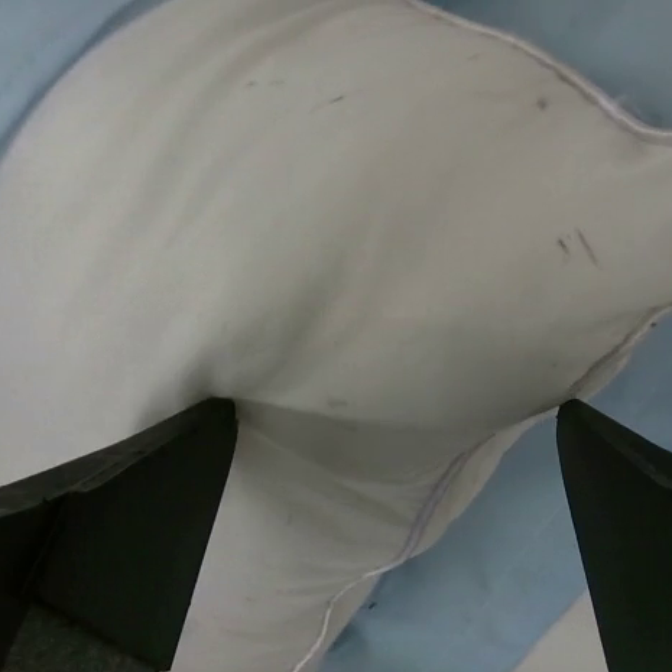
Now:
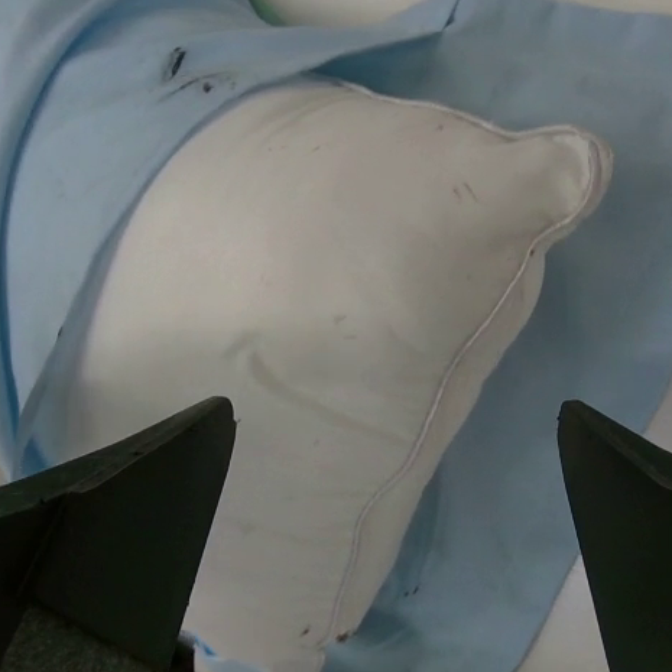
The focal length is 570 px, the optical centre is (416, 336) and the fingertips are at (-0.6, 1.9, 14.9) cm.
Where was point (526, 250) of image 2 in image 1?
[644, 323]
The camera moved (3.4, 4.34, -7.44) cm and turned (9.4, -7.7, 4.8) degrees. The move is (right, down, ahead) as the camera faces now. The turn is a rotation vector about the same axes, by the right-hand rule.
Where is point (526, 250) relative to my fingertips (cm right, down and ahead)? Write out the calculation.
Same point in image 1: (644, 323)
Lens distortion: small
Without the rotation = (644, 323) rotated by (-9.4, 7.7, -4.8) degrees = (743, 395)
Disparity in x = 743 - 526 = 217 px
Pixels from centre = 743 - 416 = 327 px
Depth = (focal length · move right - pixels from centre · move ahead) / disparity = (570 · 3.4 - 327 · (-7.44)) / 217 = (1938 - (-2432.88)) / 217 = 4370.88 / 217 = 20.1 cm
Right of the camera = (x - centre x) · depth / focal length = (526 - 416) · 20.1 / 570 = 3.9 cm
Down from the camera = (y - centre y) · depth / focal length = (250 - 336) · 20.1 / 570 = -3.0 cm
From the fingertips = (right, down, depth) - fingertips = (3.9, -3.0, 20.1) - (-0.6, 1.9, 14.9) = (4.5, -4.9, 5.2) cm
Between the fingers? no
